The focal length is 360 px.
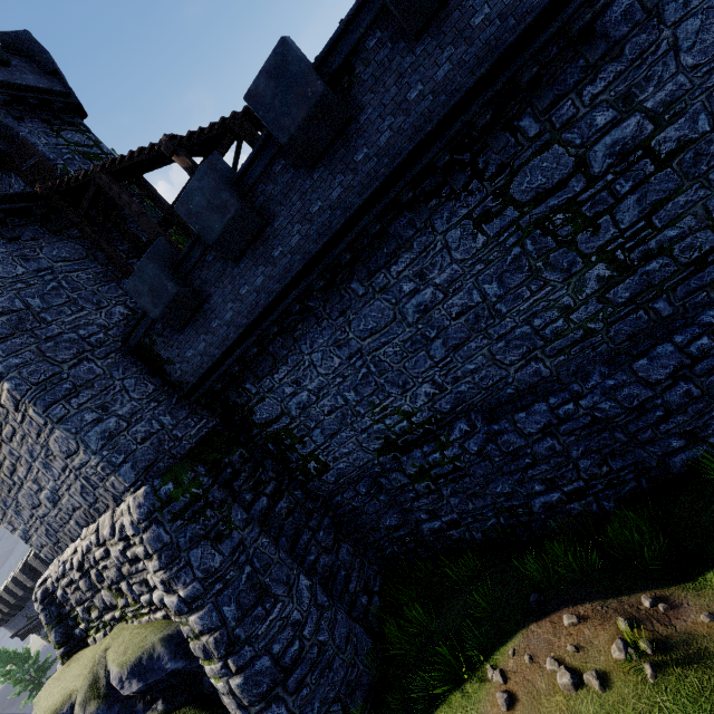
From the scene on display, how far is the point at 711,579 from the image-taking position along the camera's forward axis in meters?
6.39

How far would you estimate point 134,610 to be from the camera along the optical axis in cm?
1096

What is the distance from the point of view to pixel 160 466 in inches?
405

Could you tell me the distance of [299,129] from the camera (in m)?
7.30

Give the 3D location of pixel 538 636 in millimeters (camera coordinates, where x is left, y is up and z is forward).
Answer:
(-3479, -5363, 6852)

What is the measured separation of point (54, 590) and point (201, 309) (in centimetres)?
1247

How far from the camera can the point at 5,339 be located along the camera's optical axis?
9344 mm

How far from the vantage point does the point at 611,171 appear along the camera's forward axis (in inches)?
285

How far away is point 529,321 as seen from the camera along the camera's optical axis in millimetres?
8812

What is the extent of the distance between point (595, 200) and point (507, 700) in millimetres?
9789

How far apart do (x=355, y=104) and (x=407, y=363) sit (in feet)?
20.2

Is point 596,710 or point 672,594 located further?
point 672,594

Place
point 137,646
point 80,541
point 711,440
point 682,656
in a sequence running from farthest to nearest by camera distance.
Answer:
point 80,541
point 137,646
point 711,440
point 682,656

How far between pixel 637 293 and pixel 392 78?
700 centimetres

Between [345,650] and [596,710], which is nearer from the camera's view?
[596,710]

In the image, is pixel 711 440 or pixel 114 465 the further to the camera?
pixel 114 465

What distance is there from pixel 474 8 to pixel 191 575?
13.4 m

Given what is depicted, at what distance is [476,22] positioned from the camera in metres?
6.39

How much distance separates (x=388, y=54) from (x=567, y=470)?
34.0ft

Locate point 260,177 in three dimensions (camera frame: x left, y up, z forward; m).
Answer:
(2.26, 4.18, 8.34)

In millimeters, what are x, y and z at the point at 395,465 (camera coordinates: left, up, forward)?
(-1237, -3497, 11477)

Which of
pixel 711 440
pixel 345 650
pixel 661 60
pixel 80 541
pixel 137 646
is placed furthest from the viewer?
pixel 80 541

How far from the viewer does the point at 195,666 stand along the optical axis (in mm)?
9500
